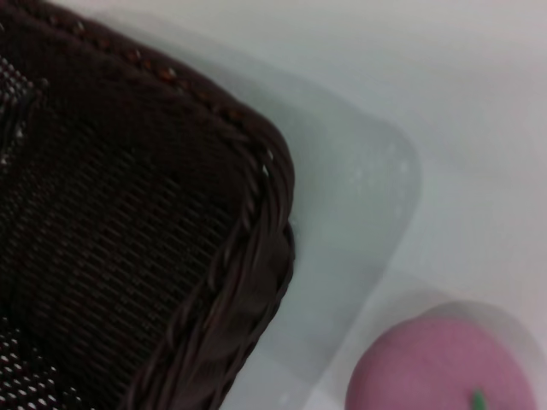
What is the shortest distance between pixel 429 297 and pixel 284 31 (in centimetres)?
20.6

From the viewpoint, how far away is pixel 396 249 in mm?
323

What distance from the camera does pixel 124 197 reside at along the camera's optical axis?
407 mm

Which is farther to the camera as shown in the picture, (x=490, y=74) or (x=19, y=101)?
(x=19, y=101)

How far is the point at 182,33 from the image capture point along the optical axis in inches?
15.76

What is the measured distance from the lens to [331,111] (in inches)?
13.73

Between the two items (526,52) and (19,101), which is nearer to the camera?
(526,52)

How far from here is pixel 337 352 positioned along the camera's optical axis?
0.334m

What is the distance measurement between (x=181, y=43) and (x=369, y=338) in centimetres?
25.8

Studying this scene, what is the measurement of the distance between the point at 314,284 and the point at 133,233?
0.487 ft

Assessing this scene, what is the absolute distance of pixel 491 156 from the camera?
30.7 centimetres

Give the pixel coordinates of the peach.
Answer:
(435,366)

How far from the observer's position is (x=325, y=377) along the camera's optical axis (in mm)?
336

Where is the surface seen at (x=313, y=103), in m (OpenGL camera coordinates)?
(0.023, 0.070, -0.354)

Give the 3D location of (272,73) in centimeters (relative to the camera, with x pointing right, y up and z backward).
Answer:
(-0.5, 9.5, -36.8)

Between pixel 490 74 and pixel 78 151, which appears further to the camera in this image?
pixel 78 151

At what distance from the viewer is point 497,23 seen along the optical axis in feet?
1.033
